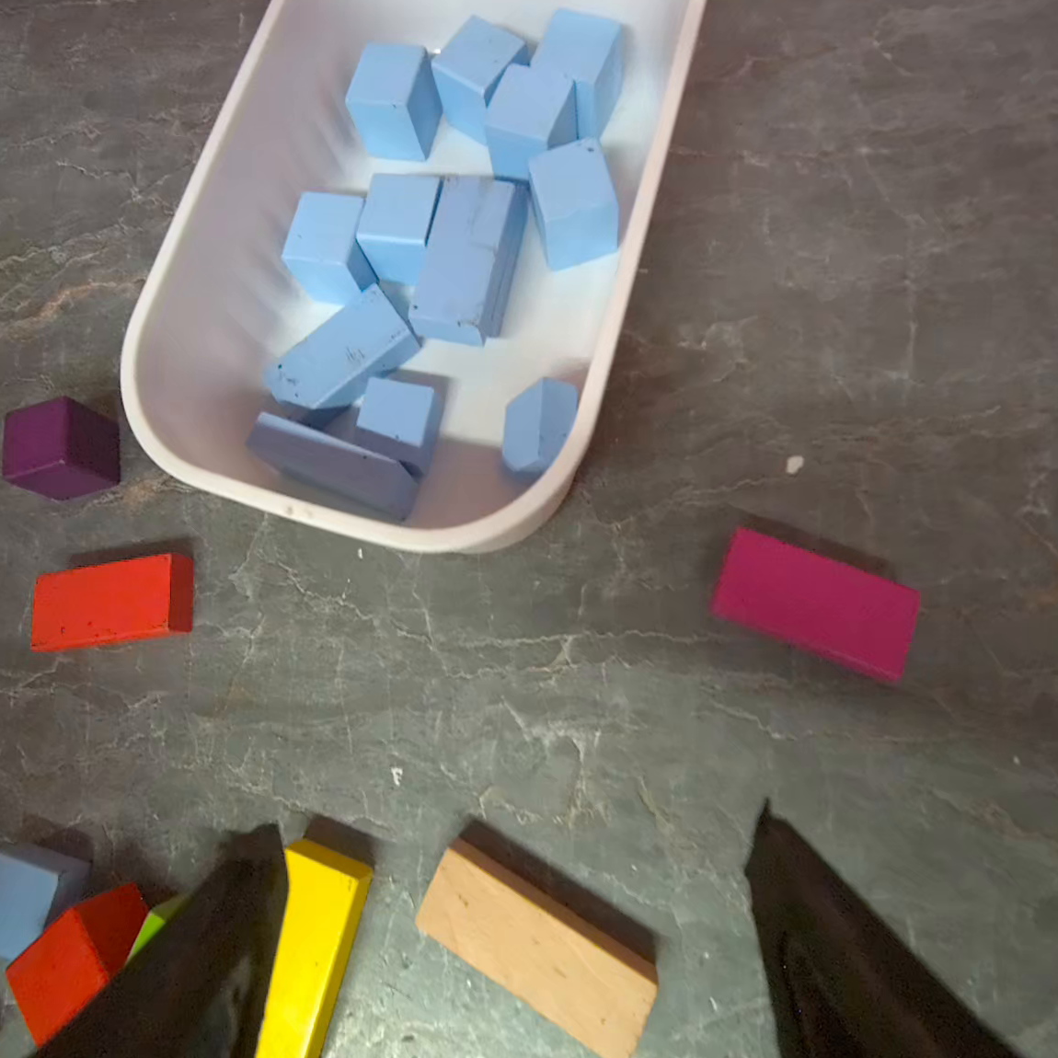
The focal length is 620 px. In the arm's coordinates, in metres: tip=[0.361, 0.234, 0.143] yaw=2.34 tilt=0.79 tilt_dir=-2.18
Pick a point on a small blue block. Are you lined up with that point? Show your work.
Small blue block: pixel (396, 105)
Spot straight below the gripper: (580, 789)
Gap right in the picture: about -0.070 m
Gap up in the picture: about 0.253 m
Picture right, in the arm's axes = (cos(yaw), sin(yaw)) = (cos(2.34), sin(2.34)) = (-0.696, 0.718)
Picture up, in the arm's axes = (-sin(yaw), cos(yaw)) = (-0.718, -0.696)
Move = gap right * picture right + gap up * picture up = -0.070 * (-0.696, 0.718) + 0.253 * (-0.718, -0.696) = (-0.133, -0.226) m
Goal = tip + move = (0.361, 0.234) + (-0.133, -0.226) = (0.228, 0.008) m
Distance to move = sqrt((-0.133)^2 + (-0.226)^2) = 0.262 m
Lined up (within 0.02 m)? 0.262 >= 0.02, so no
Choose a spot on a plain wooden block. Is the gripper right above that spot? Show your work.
Plain wooden block: pixel (518, 937)
Spot straight below the gripper: (580, 789)
Gap right in the picture: about -0.019 m
Gap up in the picture: about -0.040 m
Picture right, in the arm's axes = (cos(yaw), sin(yaw)) = (cos(2.34), sin(2.34)) = (-0.696, 0.718)
Picture up, in the arm's axes = (-sin(yaw), cos(yaw)) = (-0.718, -0.696)
Move = gap right * picture right + gap up * picture up = -0.019 * (-0.696, 0.718) + (-0.040) * (-0.718, -0.696) = (0.042, 0.014) m
Goal = tip + move = (0.361, 0.234) + (0.042, 0.014) = (0.403, 0.248) m
Distance to move = sqrt(0.042^2 + 0.014^2) = 0.044 m
Lined up (within 0.02 m)? 0.044 >= 0.02, so no
